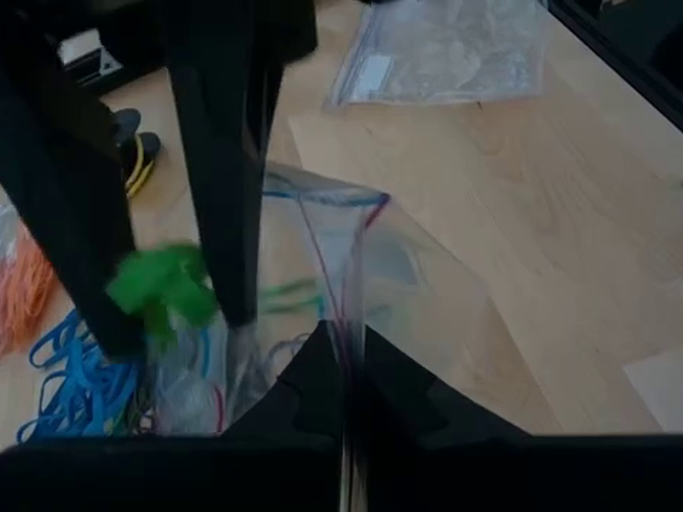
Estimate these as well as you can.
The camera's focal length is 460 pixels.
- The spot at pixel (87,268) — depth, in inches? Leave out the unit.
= 3.4
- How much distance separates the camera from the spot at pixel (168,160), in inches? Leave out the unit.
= 17.5
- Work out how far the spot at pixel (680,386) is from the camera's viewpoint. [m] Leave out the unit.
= 0.247
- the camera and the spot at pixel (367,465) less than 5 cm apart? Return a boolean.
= false
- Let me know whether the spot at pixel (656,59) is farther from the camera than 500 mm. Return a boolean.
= false
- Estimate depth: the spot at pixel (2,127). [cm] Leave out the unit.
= 8.1
